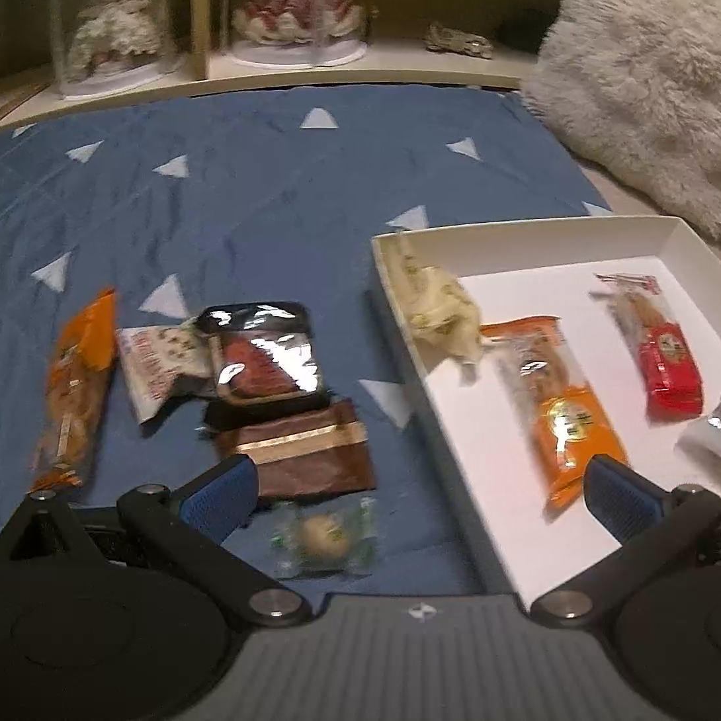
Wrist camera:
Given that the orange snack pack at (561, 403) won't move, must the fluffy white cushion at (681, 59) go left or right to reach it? left
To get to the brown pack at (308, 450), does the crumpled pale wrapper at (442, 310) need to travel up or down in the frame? down
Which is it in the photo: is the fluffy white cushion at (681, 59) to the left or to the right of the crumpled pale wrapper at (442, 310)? right
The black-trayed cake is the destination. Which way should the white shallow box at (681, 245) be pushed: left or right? left
